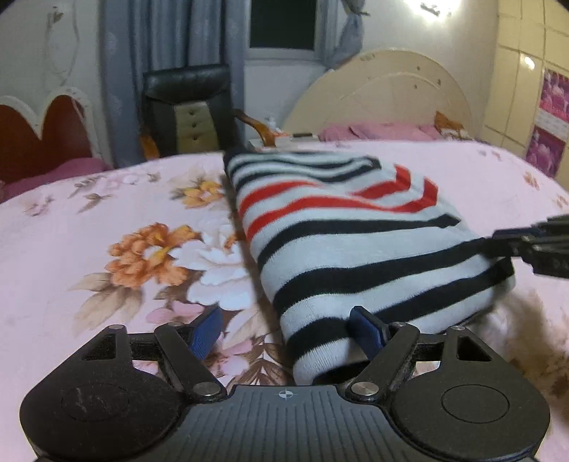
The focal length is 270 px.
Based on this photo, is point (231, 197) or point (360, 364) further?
point (231, 197)

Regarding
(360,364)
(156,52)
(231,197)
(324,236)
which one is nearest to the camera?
(360,364)

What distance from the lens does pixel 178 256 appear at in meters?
0.23

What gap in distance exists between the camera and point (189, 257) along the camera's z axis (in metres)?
0.23

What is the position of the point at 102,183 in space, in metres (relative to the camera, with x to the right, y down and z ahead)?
(-0.277, -0.076, 0.340)

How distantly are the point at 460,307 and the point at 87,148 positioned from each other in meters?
1.66

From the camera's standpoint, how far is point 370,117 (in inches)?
66.92

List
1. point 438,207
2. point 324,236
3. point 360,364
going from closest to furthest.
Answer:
point 360,364
point 324,236
point 438,207

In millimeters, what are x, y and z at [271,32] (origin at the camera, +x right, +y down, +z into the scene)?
(-80, -1192, 1296)

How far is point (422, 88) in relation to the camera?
165.1 cm

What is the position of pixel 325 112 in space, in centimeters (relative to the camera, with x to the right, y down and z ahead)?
(26.1, -76.2, 160.6)

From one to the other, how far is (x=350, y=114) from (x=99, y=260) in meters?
1.76

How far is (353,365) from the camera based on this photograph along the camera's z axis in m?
0.12

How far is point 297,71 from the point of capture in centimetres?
147.1

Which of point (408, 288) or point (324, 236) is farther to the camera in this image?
point (324, 236)

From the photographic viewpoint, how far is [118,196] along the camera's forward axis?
0.32 metres

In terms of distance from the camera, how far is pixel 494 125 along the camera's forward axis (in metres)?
1.96

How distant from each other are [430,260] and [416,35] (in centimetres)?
206.9

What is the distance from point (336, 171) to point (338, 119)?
1521 millimetres

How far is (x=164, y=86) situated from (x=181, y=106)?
0.14 metres

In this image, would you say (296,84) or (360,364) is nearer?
(360,364)

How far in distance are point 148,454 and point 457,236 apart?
27.3cm

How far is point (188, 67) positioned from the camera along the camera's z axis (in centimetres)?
107.7
